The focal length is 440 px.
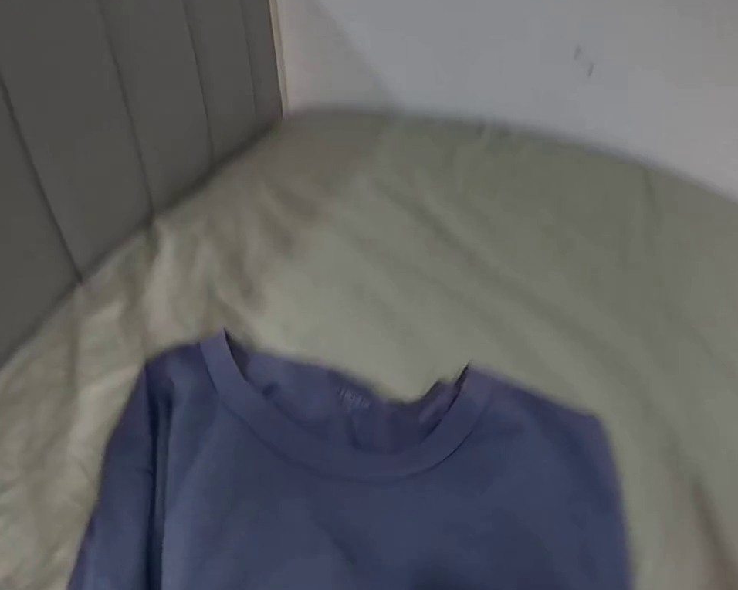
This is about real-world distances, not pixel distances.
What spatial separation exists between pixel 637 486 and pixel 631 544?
39mm

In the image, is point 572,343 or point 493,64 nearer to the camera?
point 572,343

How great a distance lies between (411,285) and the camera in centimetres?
35.0

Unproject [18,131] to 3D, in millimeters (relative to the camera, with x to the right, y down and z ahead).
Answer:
(-293, -169, 293)

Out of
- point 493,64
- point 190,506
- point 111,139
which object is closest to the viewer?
point 190,506

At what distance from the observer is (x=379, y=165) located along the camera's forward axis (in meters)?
0.549

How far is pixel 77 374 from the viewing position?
27.0 cm

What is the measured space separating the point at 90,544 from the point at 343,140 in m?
0.594

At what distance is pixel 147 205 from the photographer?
48.7 centimetres

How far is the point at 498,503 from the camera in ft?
0.668

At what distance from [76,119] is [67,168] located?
0.173ft

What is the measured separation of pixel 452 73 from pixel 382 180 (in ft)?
1.472

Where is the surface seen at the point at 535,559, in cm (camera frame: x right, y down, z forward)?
(8.8, 12.4, 18.0)

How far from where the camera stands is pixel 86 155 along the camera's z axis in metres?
0.382

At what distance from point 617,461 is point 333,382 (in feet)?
0.602

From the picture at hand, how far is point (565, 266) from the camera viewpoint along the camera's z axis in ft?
1.272

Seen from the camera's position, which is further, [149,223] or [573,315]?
[149,223]

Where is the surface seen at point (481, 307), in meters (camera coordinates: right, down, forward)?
(0.086, 0.007, 0.332)

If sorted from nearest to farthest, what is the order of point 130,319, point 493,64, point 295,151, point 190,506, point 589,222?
point 190,506, point 130,319, point 589,222, point 295,151, point 493,64

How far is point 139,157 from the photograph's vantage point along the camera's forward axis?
46.2 centimetres

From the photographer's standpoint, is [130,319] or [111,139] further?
[111,139]

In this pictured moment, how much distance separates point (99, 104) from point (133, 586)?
1.483ft

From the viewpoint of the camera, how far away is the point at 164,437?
0.218 metres
